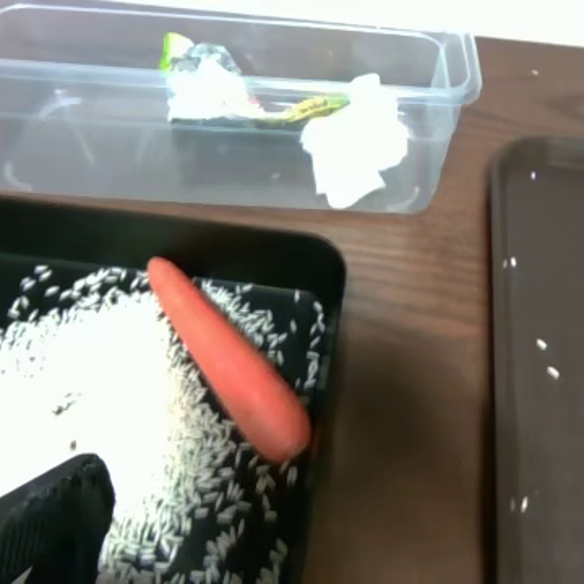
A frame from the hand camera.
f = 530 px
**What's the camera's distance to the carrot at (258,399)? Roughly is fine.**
Somewhere near 9 inches.

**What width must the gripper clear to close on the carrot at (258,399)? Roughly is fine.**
That'd be about 1 inch.

